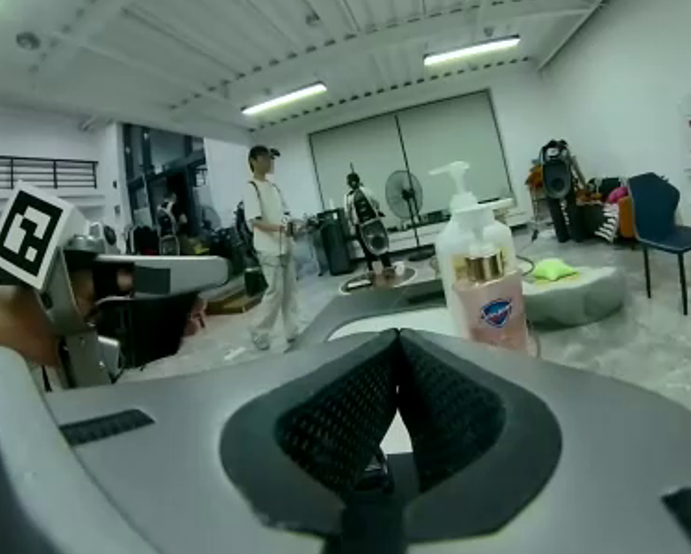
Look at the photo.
(1) Which is farther from the spot the photo was taken from, the surface at column 569, row 65 or the surface at column 376, row 95?
Solution: The surface at column 376, row 95.
(2) ok so the surface at column 369, row 160 and the surface at column 230, row 325, which one is further away from the camera in this shot
Solution: The surface at column 369, row 160.
(3) Quick one: depth of the surface at column 280, row 167? Spell it out.
Solution: Four hundred sixty-seven centimetres.
(4) In this photo, does the surface at column 406, row 215 lie less than 650 centimetres from the point the shot was taken from? Write 1 for yes and 0 for no.
Solution: 1
